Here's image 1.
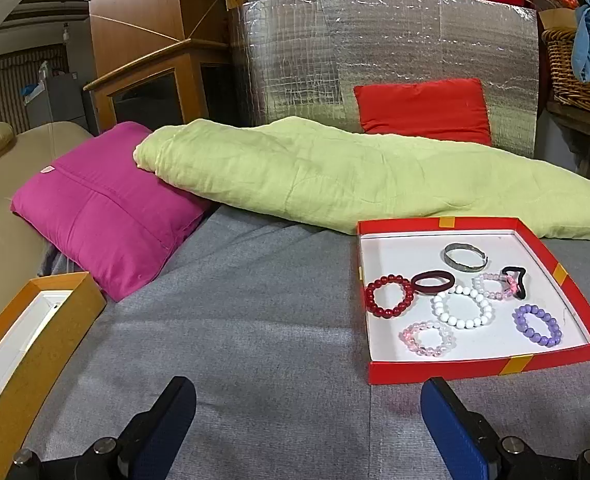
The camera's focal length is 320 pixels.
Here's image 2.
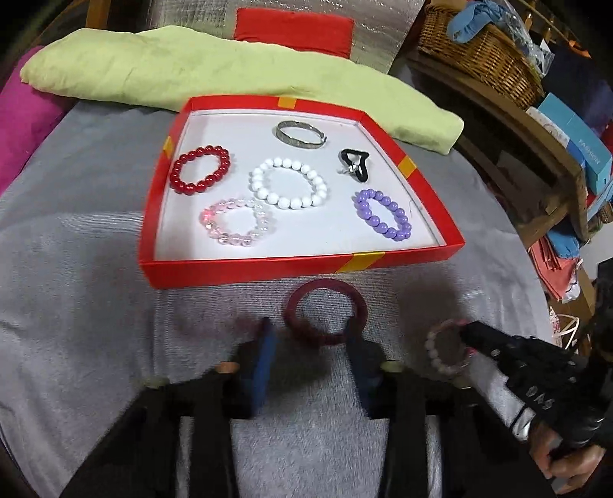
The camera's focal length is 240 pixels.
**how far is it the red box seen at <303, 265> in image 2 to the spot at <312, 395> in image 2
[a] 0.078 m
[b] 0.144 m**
[a] 0.078 m

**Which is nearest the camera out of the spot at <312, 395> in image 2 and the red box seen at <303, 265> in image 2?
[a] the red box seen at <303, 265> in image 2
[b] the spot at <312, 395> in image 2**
[b] the spot at <312, 395> in image 2

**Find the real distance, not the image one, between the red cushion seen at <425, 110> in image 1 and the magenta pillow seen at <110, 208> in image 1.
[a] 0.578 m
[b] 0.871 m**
[b] 0.871 m

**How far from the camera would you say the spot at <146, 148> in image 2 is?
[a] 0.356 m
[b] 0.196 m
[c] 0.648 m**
[b] 0.196 m

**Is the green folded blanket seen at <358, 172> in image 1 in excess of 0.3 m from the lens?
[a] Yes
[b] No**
[a] Yes

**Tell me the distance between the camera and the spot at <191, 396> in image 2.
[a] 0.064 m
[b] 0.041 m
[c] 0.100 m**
[a] 0.064 m

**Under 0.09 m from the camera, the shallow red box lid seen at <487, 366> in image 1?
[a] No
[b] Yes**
[a] No

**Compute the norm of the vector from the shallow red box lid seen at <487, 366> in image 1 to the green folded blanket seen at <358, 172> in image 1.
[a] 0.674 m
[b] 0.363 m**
[b] 0.363 m

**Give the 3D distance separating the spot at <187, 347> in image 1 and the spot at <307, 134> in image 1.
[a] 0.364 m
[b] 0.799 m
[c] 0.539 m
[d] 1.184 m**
[c] 0.539 m

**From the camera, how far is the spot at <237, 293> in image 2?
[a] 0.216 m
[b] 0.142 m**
[b] 0.142 m

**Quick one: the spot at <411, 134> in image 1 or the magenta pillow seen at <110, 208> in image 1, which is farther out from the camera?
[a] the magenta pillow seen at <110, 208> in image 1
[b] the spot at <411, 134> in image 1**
[b] the spot at <411, 134> in image 1

